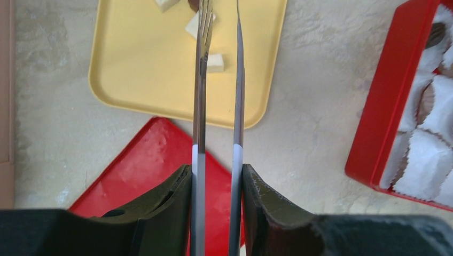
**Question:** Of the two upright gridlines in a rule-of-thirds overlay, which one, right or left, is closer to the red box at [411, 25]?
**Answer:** right

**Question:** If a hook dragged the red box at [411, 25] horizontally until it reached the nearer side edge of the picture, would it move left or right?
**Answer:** right

